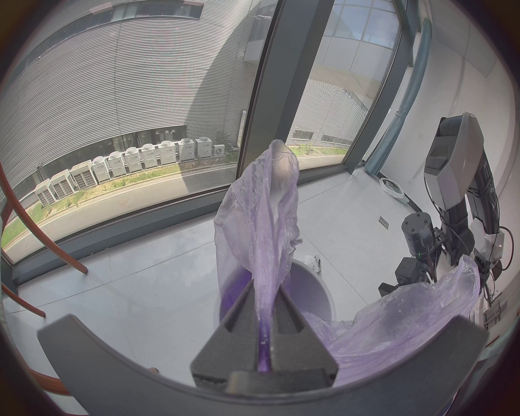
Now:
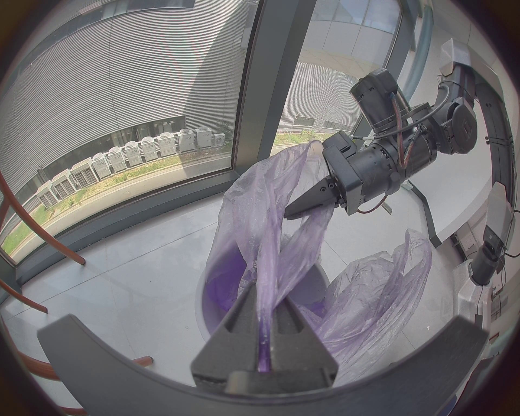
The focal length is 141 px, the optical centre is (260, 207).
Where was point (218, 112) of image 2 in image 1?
[219, 123]
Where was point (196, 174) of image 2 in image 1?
[195, 183]
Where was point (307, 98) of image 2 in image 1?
[307, 113]
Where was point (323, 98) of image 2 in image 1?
[322, 112]
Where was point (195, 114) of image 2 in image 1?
[196, 124]
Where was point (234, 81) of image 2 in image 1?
[238, 93]
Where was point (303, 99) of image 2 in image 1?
[303, 113]
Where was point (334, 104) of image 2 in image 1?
[331, 119]
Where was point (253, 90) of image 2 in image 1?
[256, 105]
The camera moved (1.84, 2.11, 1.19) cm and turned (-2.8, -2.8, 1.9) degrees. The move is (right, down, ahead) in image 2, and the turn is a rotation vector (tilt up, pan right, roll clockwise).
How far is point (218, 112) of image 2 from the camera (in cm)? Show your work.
In image 1: (219, 123)
Lens distortion: too large to triangulate
Depth ≈ 44.5 cm
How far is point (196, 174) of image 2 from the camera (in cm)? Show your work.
In image 1: (195, 183)
Lens distortion: small
Corrected for the turn = (195, 183) rotated by (2.8, 2.8, -1.9) degrees = (202, 178)
Shift in x = 202 - 196 = 6 px, too small to triangulate
Depth ≈ 58.8 cm
